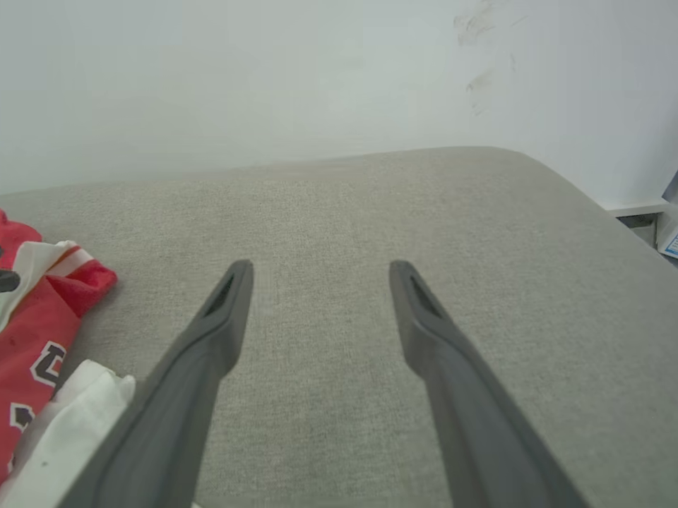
How far does the white wall at [289, 84] lie from the point of view of this shot, in m? Roughly is fine.
=> 0.53 metres
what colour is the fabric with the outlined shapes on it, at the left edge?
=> red and white
Estimate the distance that separates the spot at [229, 257] and the white wall at [289, 84]. Measure in m. Roughly is fine.
=> 0.38 metres
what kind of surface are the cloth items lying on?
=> a grey fabric-covered surface
Now find how far the spot at [561, 54] is from the spot at [358, 144]. Measure in m. Roughly is fine.
=> 0.36 metres
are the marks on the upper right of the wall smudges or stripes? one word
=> smudges
